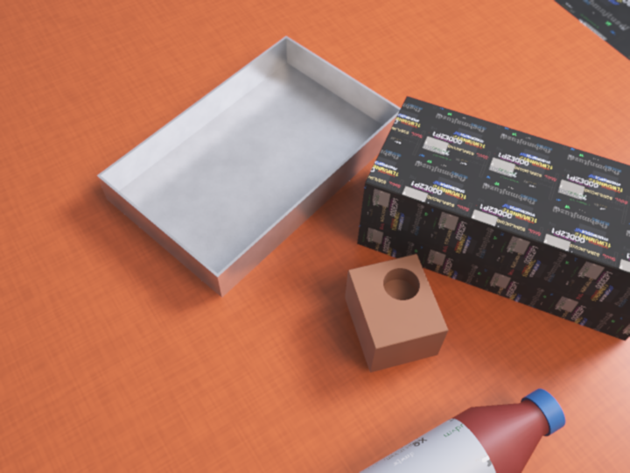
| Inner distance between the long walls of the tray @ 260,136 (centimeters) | 14.1 centimeters |
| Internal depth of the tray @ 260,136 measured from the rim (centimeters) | 3.2 centimeters |
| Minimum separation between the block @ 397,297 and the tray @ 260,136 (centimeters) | 7.4 centimeters |
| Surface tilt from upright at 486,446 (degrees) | 85 deg |
